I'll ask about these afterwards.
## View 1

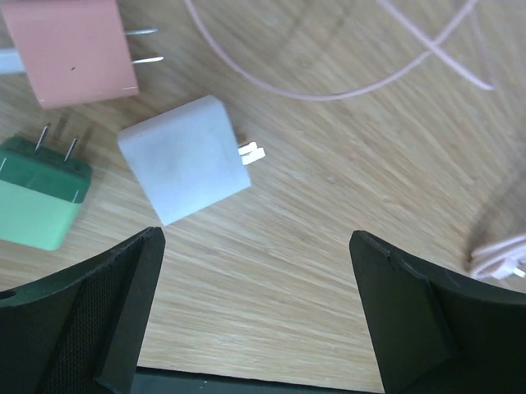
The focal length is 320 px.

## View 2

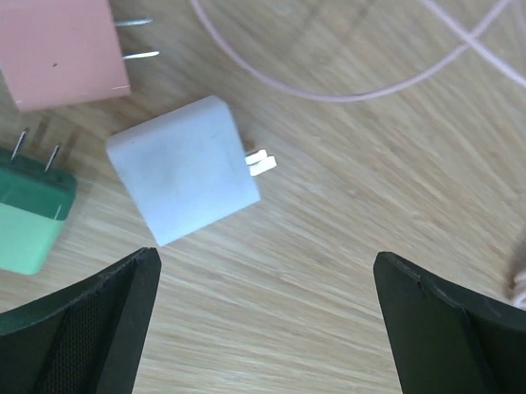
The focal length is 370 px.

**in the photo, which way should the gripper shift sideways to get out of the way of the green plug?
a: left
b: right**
b

